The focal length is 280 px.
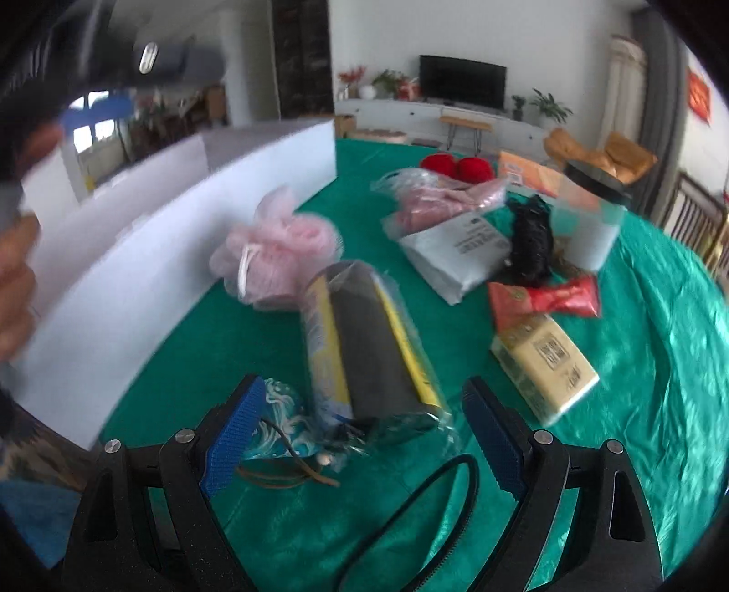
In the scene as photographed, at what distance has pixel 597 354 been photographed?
0.172 meters

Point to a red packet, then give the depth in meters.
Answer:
(546, 298), 0.188 meters

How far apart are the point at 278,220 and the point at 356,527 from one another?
18.7 cm

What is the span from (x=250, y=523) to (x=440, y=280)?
0.216 metres

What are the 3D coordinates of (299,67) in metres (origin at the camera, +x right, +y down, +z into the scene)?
(-0.712, -2.691, 2.346)

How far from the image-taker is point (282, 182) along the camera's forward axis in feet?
0.991

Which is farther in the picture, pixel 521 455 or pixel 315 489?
pixel 315 489

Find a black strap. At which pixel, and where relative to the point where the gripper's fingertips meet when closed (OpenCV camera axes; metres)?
(472, 495), offset (0.058, 0.067, -0.014)

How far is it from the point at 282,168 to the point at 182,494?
0.320 metres

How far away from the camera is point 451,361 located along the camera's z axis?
0.599ft

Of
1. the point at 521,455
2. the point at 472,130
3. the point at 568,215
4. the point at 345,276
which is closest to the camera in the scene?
the point at 521,455

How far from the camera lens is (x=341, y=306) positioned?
14.5cm

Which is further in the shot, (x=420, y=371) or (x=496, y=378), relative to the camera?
(x=496, y=378)

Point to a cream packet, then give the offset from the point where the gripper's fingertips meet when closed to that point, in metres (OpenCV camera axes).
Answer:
[546, 364], offset (0.116, 0.003, 0.018)

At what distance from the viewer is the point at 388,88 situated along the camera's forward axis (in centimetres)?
228.5

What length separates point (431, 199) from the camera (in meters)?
0.254

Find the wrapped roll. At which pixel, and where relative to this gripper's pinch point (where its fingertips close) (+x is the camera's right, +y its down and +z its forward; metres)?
[364,342], offset (0.001, -0.018, 0.000)

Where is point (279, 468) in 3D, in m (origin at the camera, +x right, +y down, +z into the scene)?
(-0.045, 0.094, 0.134)

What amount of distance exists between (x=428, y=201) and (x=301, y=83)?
11.115ft

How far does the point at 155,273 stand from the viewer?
17.9cm

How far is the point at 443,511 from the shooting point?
0.114m
